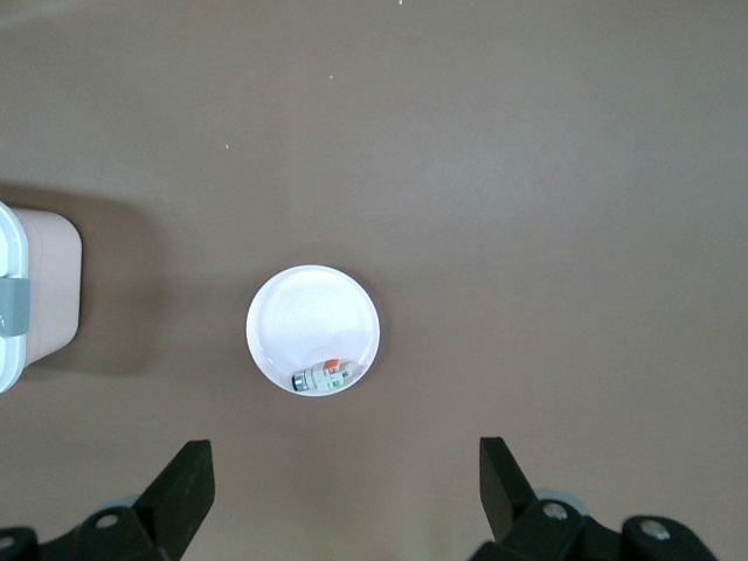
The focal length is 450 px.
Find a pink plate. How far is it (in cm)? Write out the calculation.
Pixel: (286, 307)
Endpoints: (246, 331), (380, 331)
Size in the image = 380 − 246 = 134 px
True size ≈ 18.6 cm
Distance from the camera = focal length × true size ÷ size in the image = 450 × 18.6 ÷ 134 = 62.5 cm
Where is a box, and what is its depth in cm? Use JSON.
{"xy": [36, 286], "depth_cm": 53.0}
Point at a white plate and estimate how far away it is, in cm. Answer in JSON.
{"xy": [307, 317], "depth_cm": 63.4}
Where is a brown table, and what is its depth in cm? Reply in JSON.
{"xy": [527, 175], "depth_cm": 60.0}
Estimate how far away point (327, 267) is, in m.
0.629
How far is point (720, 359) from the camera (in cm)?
62.2
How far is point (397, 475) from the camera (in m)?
0.665
